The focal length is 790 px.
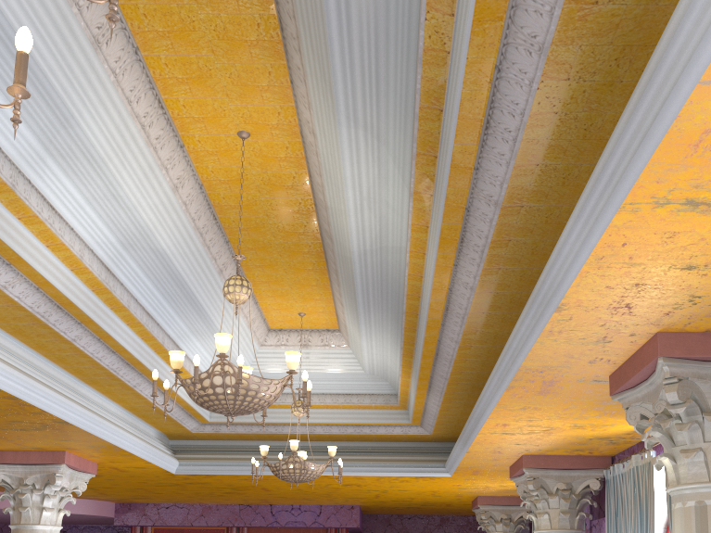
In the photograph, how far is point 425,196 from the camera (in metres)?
5.11

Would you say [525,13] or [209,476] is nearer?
[525,13]

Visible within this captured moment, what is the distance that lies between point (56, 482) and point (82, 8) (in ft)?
20.8

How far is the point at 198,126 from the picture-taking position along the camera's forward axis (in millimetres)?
6089

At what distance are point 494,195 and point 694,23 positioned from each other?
6.79 ft

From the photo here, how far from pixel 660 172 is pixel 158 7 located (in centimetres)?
315

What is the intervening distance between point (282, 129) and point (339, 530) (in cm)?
1139

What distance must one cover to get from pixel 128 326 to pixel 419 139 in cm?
411

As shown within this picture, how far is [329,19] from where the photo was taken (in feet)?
14.0

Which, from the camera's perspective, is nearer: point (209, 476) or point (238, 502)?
point (209, 476)

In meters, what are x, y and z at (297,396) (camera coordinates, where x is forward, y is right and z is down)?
(10.80, -0.80, 1.74)

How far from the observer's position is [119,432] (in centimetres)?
877

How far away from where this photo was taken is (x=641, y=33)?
10.6ft

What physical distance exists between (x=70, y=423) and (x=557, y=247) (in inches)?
218

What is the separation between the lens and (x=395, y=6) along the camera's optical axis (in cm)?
404

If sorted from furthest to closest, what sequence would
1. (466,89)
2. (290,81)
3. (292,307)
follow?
(292,307)
(290,81)
(466,89)

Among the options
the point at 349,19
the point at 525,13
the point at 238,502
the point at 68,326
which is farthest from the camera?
the point at 238,502

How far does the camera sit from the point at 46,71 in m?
4.73

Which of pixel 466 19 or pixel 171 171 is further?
pixel 171 171

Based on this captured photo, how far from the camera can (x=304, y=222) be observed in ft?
24.5

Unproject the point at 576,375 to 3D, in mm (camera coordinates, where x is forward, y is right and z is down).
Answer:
(5695, 1598, 773)

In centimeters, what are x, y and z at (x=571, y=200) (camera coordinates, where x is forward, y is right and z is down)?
(445, 116, -34)

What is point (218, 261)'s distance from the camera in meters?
7.92
